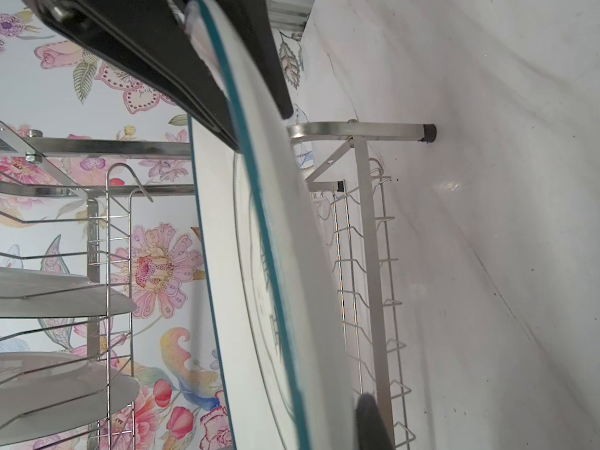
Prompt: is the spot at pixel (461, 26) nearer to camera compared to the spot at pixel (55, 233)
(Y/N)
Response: Y.

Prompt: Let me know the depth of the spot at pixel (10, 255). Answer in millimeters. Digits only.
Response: 607

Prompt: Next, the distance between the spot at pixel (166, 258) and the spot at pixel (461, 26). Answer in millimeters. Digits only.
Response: 568

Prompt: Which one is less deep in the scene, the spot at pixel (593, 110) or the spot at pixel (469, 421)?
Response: spot at pixel (593, 110)

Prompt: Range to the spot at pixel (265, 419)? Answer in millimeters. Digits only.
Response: 176

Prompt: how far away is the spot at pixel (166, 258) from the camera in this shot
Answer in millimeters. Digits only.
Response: 661

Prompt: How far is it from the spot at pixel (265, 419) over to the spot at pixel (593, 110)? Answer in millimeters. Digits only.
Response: 230

